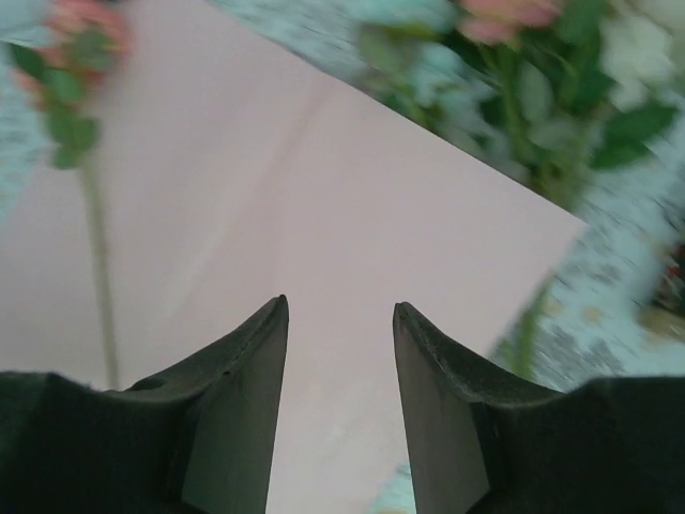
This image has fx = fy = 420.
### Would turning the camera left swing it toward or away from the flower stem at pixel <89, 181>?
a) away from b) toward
b

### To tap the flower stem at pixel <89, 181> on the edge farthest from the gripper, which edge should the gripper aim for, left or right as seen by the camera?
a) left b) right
a

